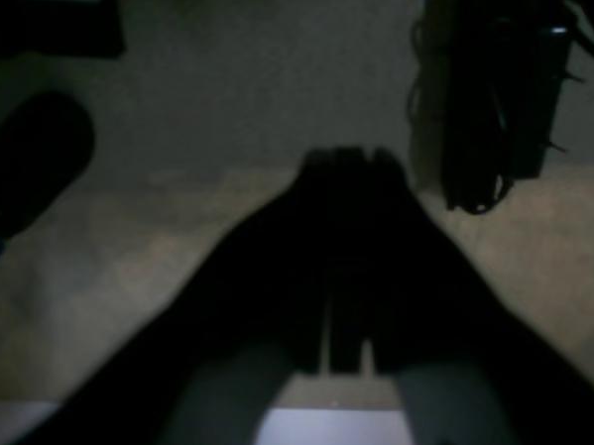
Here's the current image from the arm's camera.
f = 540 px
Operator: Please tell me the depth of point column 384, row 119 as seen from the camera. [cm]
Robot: 70.7cm.
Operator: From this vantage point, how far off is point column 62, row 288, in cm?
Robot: 97.7cm.
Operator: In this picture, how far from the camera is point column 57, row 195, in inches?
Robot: 30.2in.
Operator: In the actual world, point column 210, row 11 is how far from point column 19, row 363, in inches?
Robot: 33.8in.
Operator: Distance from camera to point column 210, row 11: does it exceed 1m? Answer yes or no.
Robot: No.
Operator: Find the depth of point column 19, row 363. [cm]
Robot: 113.5cm.
